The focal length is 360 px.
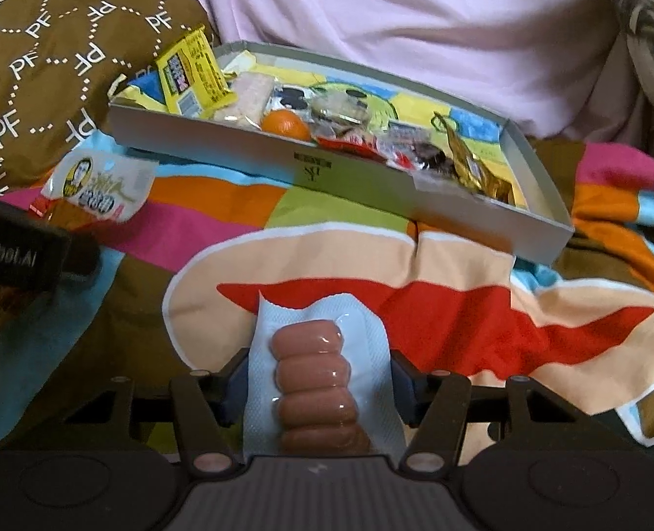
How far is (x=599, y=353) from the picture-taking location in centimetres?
16.3

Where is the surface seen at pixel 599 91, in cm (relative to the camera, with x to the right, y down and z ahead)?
(39.6, -25.2, 36.8)

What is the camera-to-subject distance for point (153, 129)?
224mm

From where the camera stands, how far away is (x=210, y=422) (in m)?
0.068

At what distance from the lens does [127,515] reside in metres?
0.037

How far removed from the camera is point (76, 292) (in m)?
0.161

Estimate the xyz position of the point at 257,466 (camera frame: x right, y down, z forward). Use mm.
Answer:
(-12, 34, 54)

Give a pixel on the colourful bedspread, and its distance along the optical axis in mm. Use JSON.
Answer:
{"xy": [463, 312], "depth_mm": 187}

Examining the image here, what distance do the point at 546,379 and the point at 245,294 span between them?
16.7 centimetres

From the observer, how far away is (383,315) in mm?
189

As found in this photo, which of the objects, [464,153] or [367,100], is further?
[367,100]

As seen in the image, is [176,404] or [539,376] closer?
[176,404]

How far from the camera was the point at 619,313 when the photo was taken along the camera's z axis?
172mm

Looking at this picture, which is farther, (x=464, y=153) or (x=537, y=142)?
(x=537, y=142)

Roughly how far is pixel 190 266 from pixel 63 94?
21.8 centimetres

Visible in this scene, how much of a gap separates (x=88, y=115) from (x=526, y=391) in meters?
0.345

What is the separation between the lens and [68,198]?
0.157 m

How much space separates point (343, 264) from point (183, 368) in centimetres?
10.1
